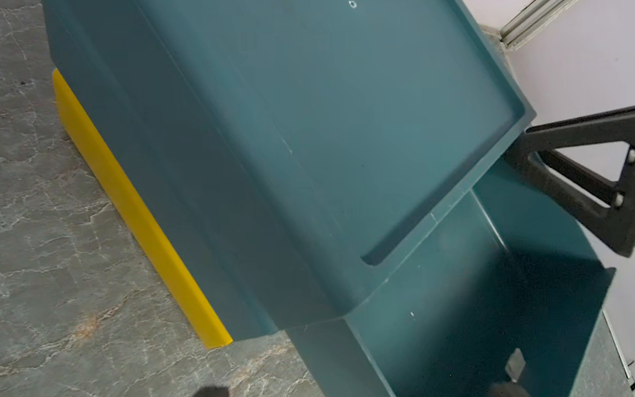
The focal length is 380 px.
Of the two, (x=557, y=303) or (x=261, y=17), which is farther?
(x=557, y=303)

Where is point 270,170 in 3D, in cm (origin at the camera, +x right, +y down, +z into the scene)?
(-1.6, -0.9, 13.8)

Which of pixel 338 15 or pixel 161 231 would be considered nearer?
pixel 338 15

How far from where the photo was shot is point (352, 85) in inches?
6.56

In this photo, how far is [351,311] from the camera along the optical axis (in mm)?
134

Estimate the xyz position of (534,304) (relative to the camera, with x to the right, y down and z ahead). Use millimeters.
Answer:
(151, 69, 255)

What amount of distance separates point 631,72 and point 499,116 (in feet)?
1.945

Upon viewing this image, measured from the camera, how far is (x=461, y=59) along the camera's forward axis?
21.4 cm

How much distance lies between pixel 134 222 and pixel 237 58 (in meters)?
0.190

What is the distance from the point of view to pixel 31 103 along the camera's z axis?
0.320 metres

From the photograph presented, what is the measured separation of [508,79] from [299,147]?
15.7 cm

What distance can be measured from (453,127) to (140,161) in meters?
0.167

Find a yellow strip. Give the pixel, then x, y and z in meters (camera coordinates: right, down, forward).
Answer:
[138, 217], at (-0.118, 0.012, 0.272)

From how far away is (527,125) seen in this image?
21.6 cm

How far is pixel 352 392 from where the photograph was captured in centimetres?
16.4

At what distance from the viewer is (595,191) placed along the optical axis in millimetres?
190

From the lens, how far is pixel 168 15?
0.452ft

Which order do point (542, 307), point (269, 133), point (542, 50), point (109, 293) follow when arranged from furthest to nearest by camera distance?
point (542, 50) → point (109, 293) → point (542, 307) → point (269, 133)
